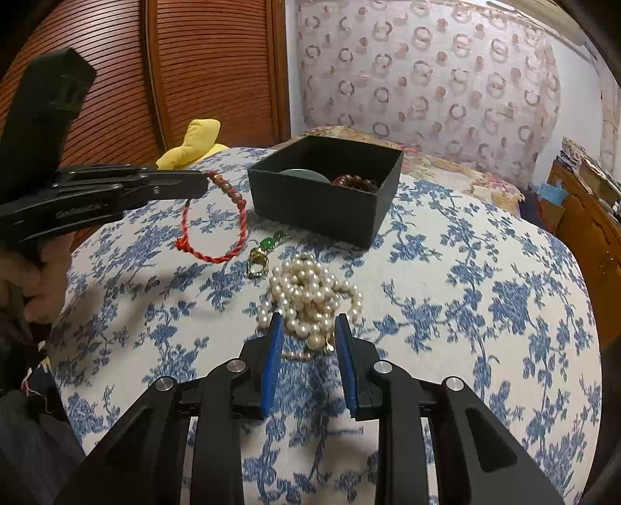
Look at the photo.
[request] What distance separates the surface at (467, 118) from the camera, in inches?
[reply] Approximately 52.1 inches.
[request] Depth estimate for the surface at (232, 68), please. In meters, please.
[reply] 0.789 meters.
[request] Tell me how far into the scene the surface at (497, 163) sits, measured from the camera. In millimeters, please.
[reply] That's 1393 millimeters.
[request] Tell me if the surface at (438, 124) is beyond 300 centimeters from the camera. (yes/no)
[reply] no
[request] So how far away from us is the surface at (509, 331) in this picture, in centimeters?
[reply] The surface at (509, 331) sits about 13.6 centimeters away.
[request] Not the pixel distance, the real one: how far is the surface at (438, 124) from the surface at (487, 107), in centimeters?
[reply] I'd say 47.7 centimeters.
